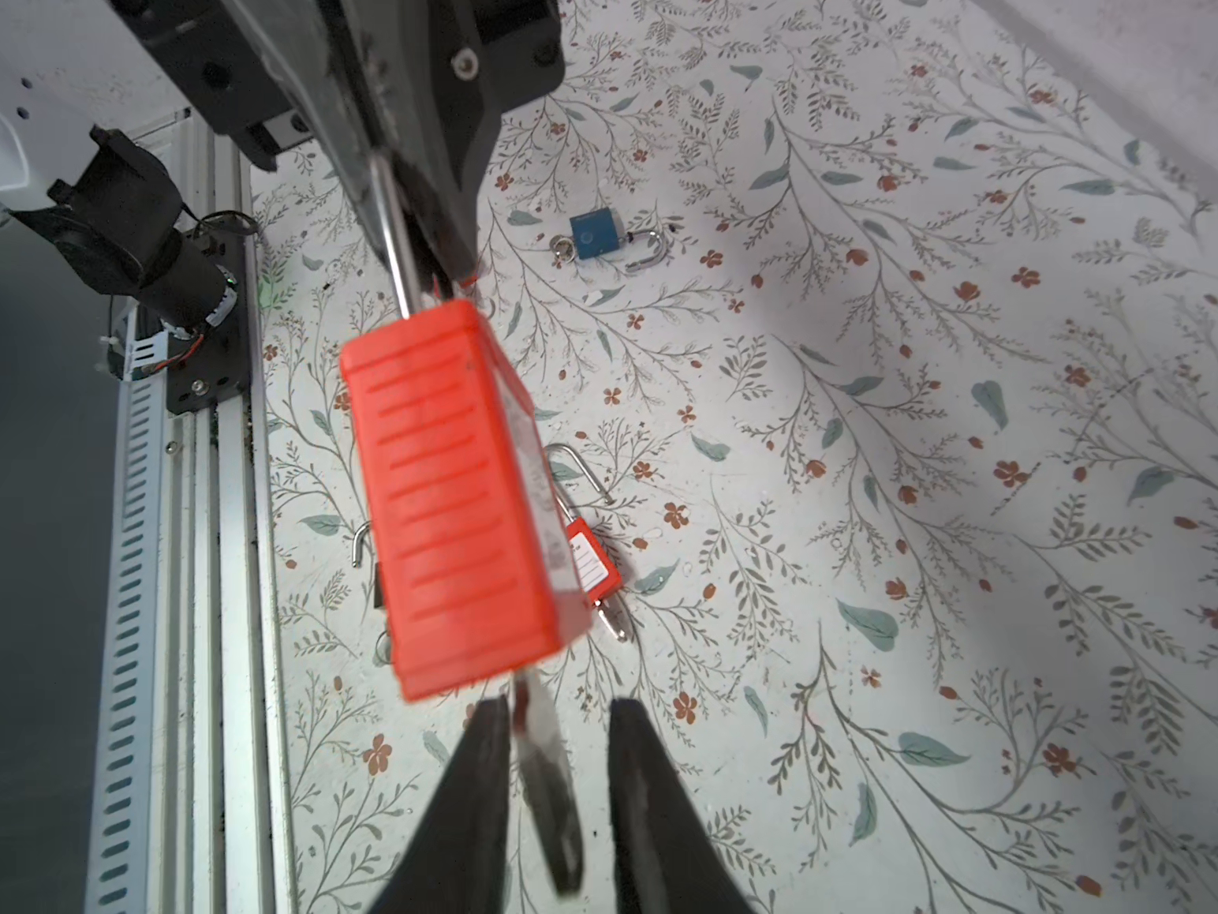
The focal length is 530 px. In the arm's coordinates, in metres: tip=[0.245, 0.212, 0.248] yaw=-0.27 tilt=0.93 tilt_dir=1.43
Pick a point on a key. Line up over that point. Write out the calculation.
Key: at (551, 786)
Where the gripper would land: (555, 729)
Gap right in the image ≈ 0.004 m
Gap up in the image ≈ -0.005 m
Image right, in the arm's axes = (cos(yaw), sin(yaw)) = (cos(-0.27), sin(-0.27)) = (0.964, -0.267)
Image up, in the arm's axes = (-sin(yaw), cos(yaw)) = (0.267, 0.964)
Move = gap right · image right + gap up · image up = 0.004 · (0.964, -0.267) + (-0.005) · (0.267, 0.964) = (0.003, -0.006) m
New position = tip + move = (0.245, 0.212) + (0.003, -0.006) = (0.248, 0.206) m
Length of the move = √(0.003² + (-0.006)²) = 0.007 m
Lined up to begin with (within 0.02 m)? 0.007 < 0.02, so yes
